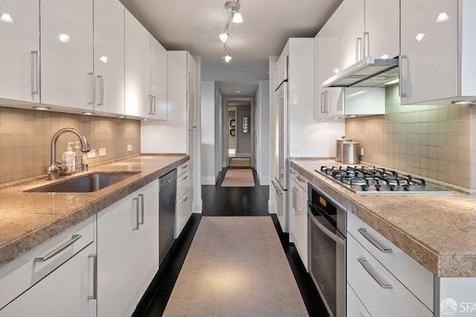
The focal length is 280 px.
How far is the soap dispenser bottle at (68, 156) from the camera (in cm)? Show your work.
Edges: (69, 142), (68, 174)
Physical size: about 23.2 cm
Size in the image = sqrt((69 - 68)^2 + (174 - 142)^2) = 32 px
Depth = focal length * physical size / size in the image = 280 * 23.2 / 32 = 203.0 cm
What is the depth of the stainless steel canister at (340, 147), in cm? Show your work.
Edges: (346, 137), (334, 159)
Physical size: about 26.1 cm
Size in the image = sqrt((346 - 334)^2 + (159 - 137)^2) = 25 px
Depth = focal length * physical size / size in the image = 280 * 26.1 / 25 = 292.3 cm
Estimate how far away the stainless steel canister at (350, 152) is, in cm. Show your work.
Edges: (351, 141), (351, 164)
Physical size: about 22.6 cm
Size in the image = 164 - 141 = 23 px
Depth = focal length * physical size / size in the image = 280 * 22.6 / 23 = 275.1 cm
